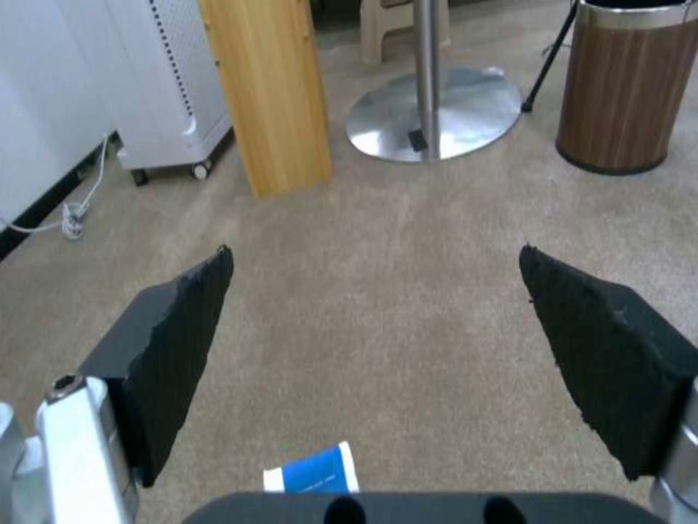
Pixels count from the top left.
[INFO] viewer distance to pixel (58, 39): 124.1 cm.
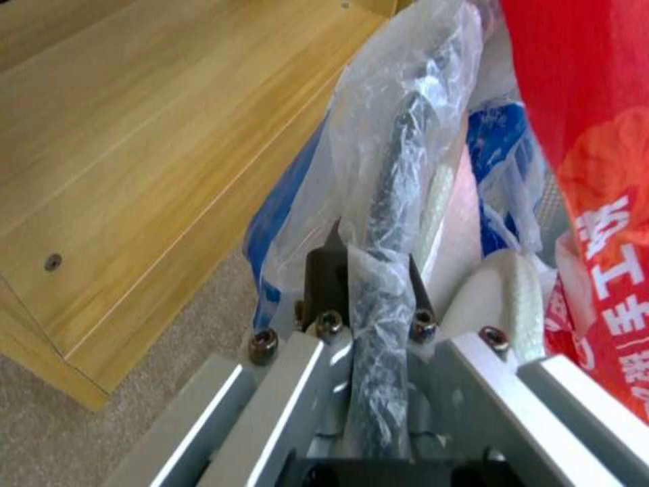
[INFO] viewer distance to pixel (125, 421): 33.9 cm.
